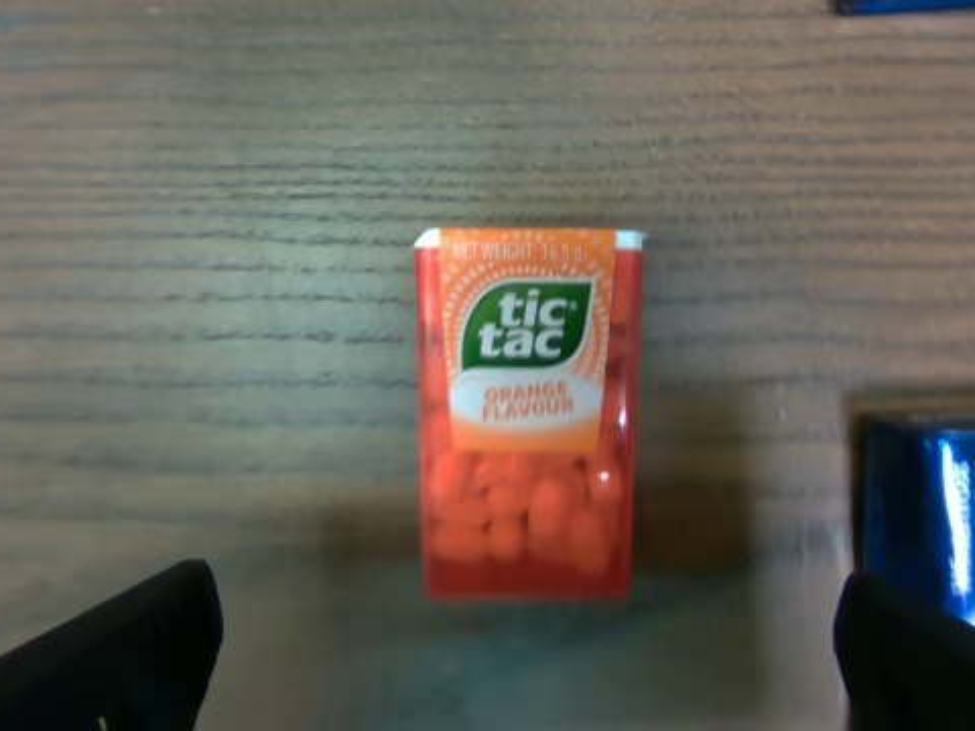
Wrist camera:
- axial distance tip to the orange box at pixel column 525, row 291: 0.028 m.
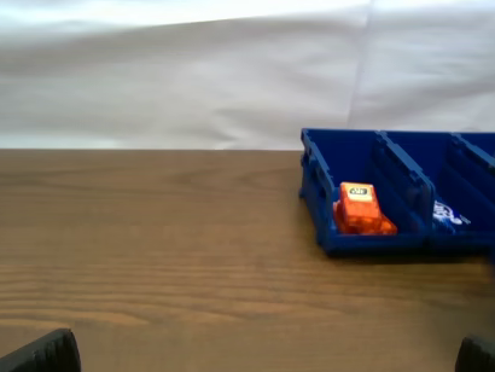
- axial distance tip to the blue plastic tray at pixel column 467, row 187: 0.367 m.
